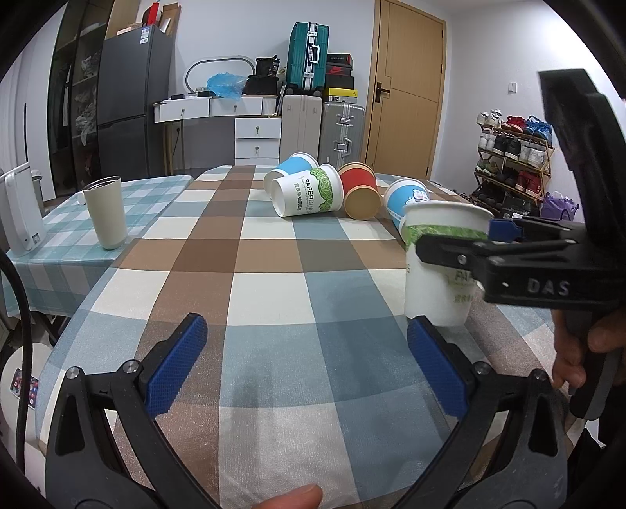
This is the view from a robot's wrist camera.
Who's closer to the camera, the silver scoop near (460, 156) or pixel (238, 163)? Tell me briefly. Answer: I can't find the silver scoop in this picture.
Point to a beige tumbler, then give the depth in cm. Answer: (106, 213), 32.8 cm
